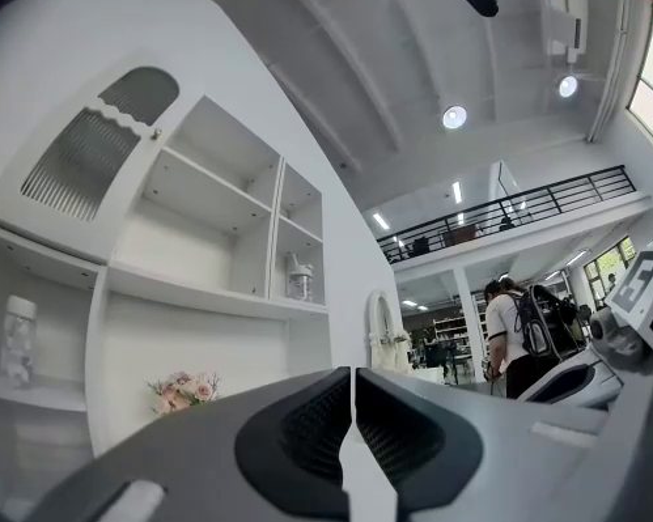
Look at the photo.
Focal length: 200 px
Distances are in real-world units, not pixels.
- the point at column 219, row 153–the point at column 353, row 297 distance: 118 cm
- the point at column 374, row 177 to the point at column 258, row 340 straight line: 541 cm
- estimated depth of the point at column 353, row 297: 141 cm
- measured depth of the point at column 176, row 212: 61 cm
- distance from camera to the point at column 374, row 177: 517 cm
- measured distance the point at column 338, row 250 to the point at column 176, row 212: 104 cm
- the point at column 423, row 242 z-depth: 414 cm
